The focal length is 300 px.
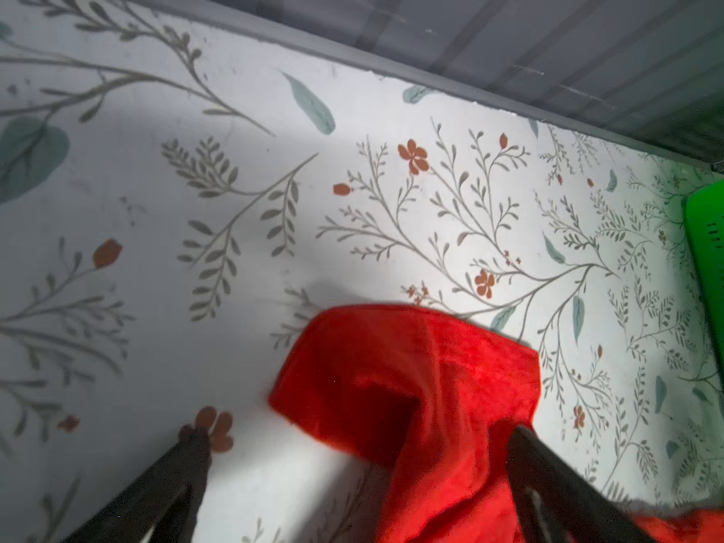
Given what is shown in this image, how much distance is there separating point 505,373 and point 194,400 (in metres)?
0.147

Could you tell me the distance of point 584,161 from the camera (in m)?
0.250

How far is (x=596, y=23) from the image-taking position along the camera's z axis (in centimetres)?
19.2

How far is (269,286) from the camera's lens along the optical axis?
0.380 ft

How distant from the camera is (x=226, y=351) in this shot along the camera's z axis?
0.345ft

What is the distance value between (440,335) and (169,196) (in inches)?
4.85

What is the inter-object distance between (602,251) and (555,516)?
232mm

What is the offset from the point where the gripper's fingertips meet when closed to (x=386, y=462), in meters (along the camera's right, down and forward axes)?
(0.012, 0.022, 0.030)

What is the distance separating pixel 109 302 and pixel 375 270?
97mm

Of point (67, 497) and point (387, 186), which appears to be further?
point (387, 186)

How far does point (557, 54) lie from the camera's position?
21.3 cm

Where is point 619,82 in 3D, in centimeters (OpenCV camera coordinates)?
(21.1, -14.5, 25.3)

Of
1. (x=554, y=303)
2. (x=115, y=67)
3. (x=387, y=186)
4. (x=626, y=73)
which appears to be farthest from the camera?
(x=626, y=73)

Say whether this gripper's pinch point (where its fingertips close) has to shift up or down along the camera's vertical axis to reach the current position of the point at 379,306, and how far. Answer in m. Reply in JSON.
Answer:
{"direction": "up", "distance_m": 0.036}

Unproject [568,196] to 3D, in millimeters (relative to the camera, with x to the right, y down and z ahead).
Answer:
(154, -52, 230)

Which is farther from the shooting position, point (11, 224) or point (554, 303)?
point (554, 303)

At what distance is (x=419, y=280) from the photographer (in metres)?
0.151

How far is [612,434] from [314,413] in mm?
216

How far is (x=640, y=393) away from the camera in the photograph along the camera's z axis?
0.772 ft

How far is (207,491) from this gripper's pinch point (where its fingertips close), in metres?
0.049

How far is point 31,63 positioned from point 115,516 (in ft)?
0.400

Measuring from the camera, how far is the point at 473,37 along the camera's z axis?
0.189 meters

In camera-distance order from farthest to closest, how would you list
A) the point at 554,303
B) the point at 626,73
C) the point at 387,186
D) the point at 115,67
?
the point at 626,73
the point at 554,303
the point at 387,186
the point at 115,67

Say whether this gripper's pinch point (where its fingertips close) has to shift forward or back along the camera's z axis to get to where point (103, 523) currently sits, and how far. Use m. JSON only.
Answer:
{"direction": "back", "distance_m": 0.034}

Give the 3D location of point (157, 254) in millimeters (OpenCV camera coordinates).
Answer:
(-68, -5, 100)

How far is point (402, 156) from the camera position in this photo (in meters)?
0.158

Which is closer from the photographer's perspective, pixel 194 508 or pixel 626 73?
pixel 194 508
